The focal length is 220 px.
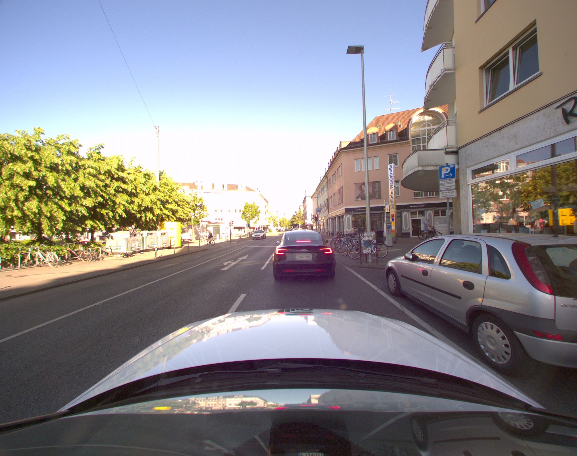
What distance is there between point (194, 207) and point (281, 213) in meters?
34.1

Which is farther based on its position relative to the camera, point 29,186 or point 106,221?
point 106,221

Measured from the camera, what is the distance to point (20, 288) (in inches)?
258

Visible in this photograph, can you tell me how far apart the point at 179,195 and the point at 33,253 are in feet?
38.9

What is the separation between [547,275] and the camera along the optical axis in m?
2.07

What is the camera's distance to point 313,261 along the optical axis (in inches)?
227

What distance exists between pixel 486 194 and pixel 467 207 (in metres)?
0.90

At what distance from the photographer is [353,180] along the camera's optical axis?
1063 inches

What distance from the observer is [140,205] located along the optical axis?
16.2m

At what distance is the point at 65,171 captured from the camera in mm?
11231

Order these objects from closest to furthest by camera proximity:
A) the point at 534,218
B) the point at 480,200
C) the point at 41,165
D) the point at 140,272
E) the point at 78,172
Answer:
1. the point at 534,218
2. the point at 480,200
3. the point at 140,272
4. the point at 41,165
5. the point at 78,172

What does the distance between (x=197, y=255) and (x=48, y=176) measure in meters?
8.42

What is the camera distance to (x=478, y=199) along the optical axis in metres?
8.14

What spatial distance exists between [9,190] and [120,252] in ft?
19.2

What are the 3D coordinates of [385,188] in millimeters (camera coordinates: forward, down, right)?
(25661, -4478, 11102)

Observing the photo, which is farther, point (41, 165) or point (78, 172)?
point (78, 172)

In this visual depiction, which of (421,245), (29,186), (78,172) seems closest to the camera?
(421,245)

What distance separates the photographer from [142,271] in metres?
9.34

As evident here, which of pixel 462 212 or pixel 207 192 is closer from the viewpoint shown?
pixel 462 212

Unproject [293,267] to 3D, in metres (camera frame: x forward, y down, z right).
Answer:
(5.87, 1.09, 0.03)

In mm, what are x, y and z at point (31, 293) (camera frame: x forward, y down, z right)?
(6313, 1927, -7645)

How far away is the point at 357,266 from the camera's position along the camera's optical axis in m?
8.29

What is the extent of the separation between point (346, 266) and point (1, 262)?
14898 millimetres
